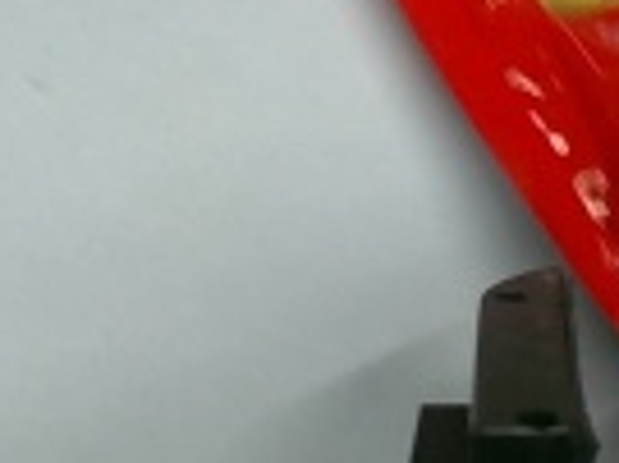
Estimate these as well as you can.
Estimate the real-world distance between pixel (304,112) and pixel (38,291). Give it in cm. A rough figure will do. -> Somewhere around 4cm.
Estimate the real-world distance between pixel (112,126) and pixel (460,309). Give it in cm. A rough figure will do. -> Somewhere around 5cm.
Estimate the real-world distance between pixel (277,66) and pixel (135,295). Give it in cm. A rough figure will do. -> Somewhere around 4cm.
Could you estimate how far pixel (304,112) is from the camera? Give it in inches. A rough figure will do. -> Looks like 6in.
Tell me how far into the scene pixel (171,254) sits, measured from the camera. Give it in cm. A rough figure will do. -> Close to 13cm.
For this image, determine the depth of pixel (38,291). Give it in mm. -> About 129mm.
